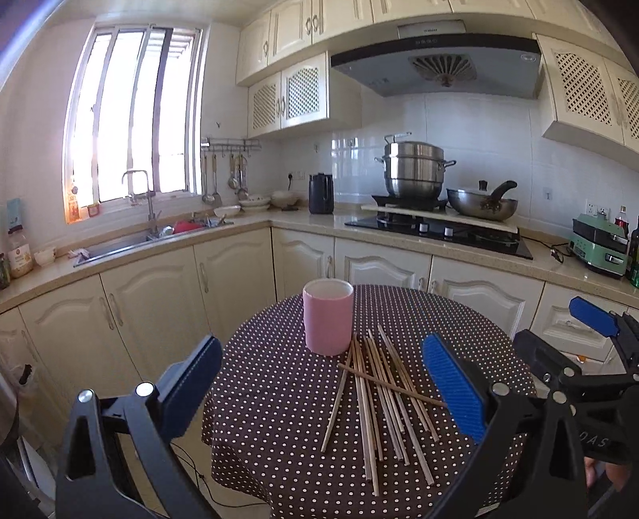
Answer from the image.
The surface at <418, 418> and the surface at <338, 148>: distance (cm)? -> 153.9
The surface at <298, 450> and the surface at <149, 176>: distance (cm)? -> 158.7
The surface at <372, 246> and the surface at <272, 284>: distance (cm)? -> 61.6
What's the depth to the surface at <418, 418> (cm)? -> 24.1
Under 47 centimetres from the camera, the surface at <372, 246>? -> no
